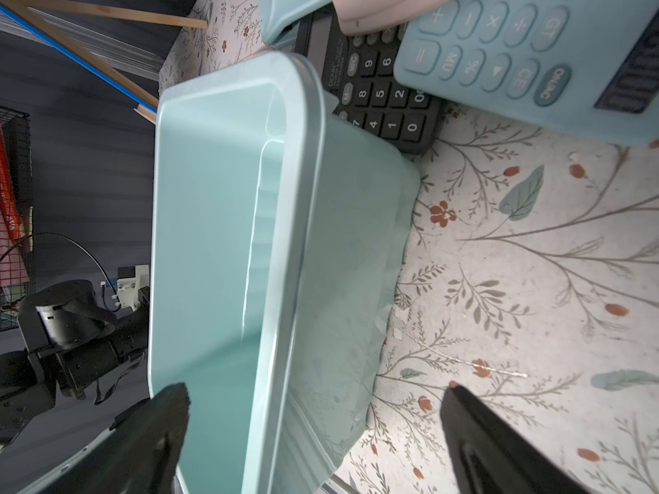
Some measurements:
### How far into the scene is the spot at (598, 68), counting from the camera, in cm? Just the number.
13.3

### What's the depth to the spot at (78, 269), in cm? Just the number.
62.2

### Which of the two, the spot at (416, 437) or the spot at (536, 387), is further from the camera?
spot at (416, 437)

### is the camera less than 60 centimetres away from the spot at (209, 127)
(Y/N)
Y

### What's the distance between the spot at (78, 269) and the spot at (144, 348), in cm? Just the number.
40.5

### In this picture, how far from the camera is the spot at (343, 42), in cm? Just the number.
24.1

